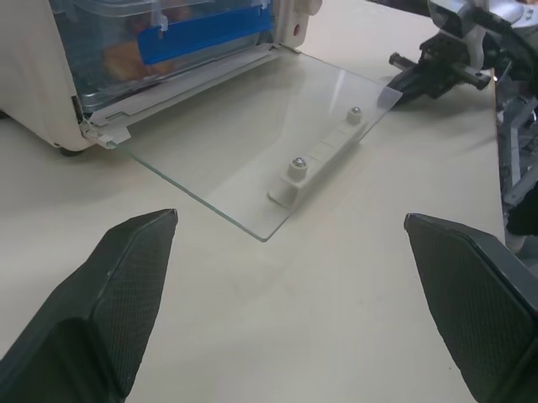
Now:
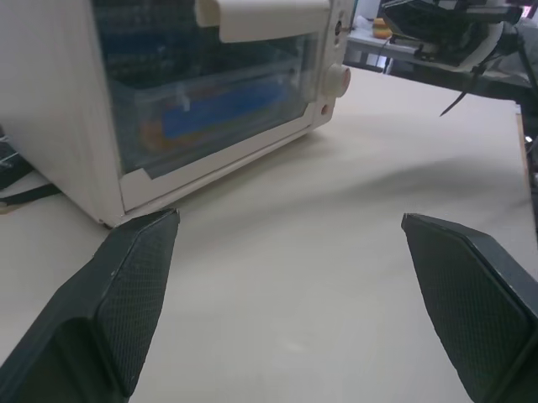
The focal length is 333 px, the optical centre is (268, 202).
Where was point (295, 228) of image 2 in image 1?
[267, 154]
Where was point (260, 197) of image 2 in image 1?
[229, 123]
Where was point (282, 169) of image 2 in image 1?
[252, 95]
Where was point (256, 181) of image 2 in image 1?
[226, 107]
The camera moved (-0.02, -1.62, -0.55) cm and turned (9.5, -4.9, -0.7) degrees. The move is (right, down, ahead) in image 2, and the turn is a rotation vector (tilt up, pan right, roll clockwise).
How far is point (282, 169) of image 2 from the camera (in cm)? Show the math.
Match in image 1: (252, 95)
Lens distortion: small
Corrected for the turn = (252, 95) rotated by (-9.5, 4.9, 0.7) degrees = (282, 153)
Parallax in y = 153 - 169 = -16 px
Pixels from centre = 153 - 202 = -49 px
Depth = (focal length · move down - pixels from centre · move ahead) / parallax = (333 · (-1.62) - (-49) · (-0.55)) / (-16) = (-539.46 - 26.95) / (-16) = -566.41 / (-16) = 35.4 cm
